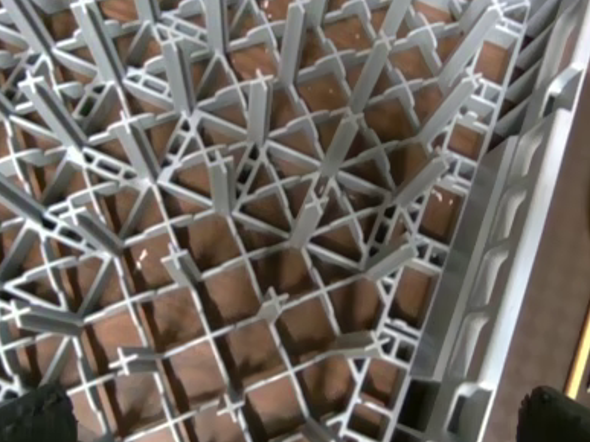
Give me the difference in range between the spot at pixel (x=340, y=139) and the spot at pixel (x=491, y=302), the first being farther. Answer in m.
around 0.056 meters

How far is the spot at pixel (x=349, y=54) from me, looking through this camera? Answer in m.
around 0.367 meters

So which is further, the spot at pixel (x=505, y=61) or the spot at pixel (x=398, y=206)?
the spot at pixel (x=505, y=61)

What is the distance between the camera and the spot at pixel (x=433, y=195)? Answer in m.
around 0.354 meters

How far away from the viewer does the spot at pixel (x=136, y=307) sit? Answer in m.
around 0.313 meters

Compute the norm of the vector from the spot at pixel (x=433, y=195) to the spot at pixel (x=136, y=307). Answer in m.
around 0.217 meters

